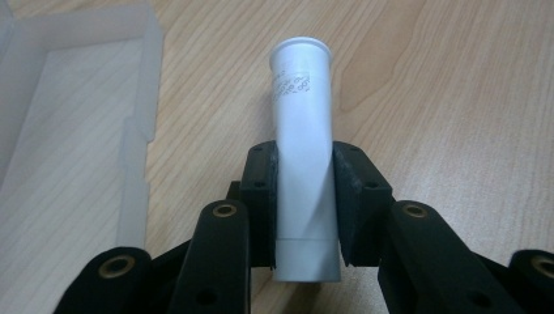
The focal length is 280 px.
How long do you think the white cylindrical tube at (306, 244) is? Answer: 8.4 cm
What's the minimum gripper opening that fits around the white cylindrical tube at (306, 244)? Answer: 1.8 cm
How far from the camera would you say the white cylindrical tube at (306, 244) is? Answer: 8.5 cm
